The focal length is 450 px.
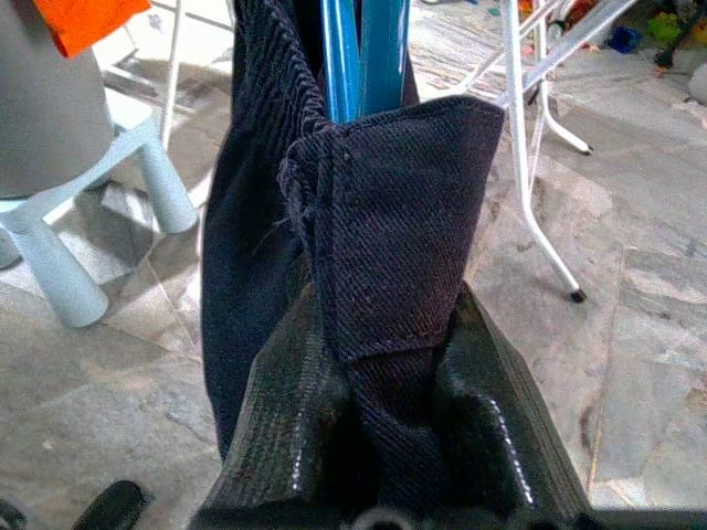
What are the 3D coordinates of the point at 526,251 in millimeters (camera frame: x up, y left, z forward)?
(20, -412, 1070)

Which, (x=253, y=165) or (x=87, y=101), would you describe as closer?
(x=253, y=165)

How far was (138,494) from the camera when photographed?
2.239 feet

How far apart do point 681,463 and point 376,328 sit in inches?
40.63

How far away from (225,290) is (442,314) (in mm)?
79

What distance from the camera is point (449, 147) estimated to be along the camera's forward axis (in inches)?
2.39

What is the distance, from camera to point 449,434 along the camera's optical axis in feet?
0.192

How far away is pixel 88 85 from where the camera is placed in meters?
0.623

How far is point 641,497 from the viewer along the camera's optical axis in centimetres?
77.7

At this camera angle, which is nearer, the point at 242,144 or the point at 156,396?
the point at 242,144

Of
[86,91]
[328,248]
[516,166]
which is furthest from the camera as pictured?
[516,166]

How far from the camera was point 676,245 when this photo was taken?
1150mm

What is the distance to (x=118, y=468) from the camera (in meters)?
0.710

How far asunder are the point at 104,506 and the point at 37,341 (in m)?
0.344

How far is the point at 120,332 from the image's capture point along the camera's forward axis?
33.17 inches

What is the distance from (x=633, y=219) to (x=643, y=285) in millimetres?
225

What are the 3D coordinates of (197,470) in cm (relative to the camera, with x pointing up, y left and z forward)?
(-33.9, 25.1, 71.8)
